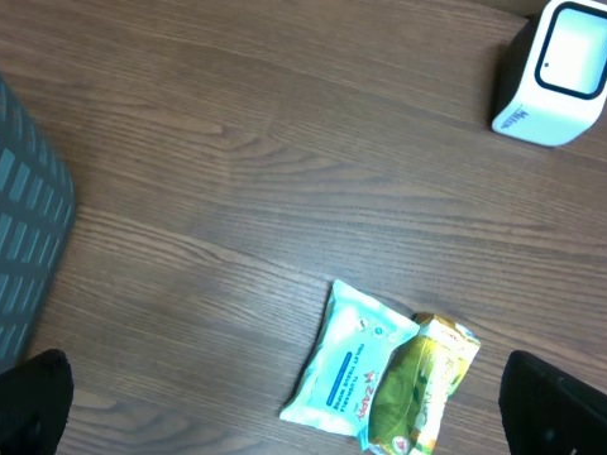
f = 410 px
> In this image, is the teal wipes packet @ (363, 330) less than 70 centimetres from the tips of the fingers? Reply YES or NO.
YES.
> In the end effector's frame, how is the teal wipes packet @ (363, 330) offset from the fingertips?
Right: 7.5 centimetres; down: 17.4 centimetres; forward: 22.4 centimetres.
